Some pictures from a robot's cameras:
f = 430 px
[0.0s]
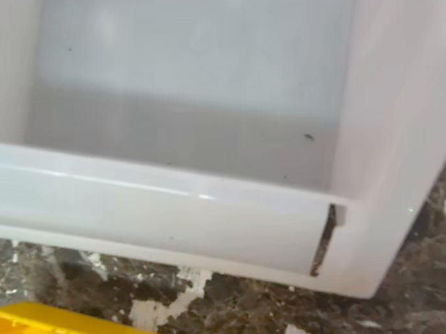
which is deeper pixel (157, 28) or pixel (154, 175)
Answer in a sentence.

Out of pixel (157, 28) and pixel (154, 175), the one further from the camera is pixel (157, 28).

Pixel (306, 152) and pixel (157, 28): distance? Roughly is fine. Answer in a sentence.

The distance separating pixel (306, 152) and pixel (157, 28) is roughly 60 mm.

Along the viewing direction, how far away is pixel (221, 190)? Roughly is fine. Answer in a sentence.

The distance from the camera to pixel (221, 190) is 99 mm.

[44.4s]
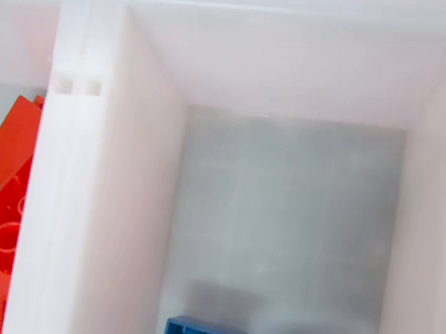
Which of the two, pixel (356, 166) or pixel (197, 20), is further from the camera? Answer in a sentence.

Between pixel (356, 166) and pixel (197, 20), the one lying at greater depth is pixel (356, 166).

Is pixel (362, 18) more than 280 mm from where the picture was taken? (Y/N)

N

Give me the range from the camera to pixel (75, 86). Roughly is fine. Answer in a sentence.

Pixel (75, 86) appears at a camera distance of 139 mm.

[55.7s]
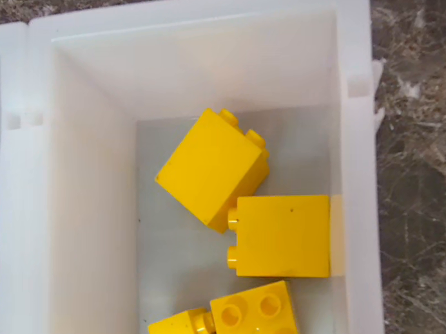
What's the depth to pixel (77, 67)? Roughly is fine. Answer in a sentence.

The estimated depth of pixel (77, 67) from the camera is 179 mm.

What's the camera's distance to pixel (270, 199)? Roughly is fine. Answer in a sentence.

From the look of it, pixel (270, 199) is 182 mm from the camera.

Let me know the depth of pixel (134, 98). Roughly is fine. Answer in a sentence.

Seen from the camera, pixel (134, 98) lies at a depth of 210 mm.

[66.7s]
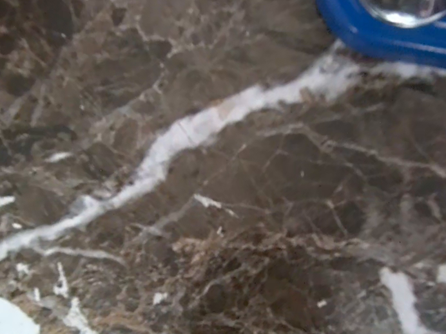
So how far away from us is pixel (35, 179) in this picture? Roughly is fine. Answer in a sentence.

The distance between the camera and pixel (35, 179) comes out to 124 mm.

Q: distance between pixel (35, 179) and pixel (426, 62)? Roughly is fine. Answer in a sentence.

The real-world distance between pixel (35, 179) and pixel (426, 62) is approximately 107 mm.

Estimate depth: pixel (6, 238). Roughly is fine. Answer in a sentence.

The range from the camera to pixel (6, 238) is 124 mm.

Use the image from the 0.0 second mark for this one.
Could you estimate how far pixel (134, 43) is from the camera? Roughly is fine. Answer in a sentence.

Relative to the camera, pixel (134, 43) sits at a depth of 148 mm.

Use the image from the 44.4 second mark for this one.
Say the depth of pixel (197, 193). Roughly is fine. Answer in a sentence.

In camera coordinates, pixel (197, 193) has a depth of 203 mm.

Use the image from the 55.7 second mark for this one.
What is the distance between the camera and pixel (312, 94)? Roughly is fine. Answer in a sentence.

The estimated depth of pixel (312, 94) from the camera is 208 mm.

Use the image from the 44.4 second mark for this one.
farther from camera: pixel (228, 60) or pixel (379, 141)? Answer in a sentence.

Looking at pixel (228, 60) and pixel (379, 141), the one further back is pixel (379, 141).

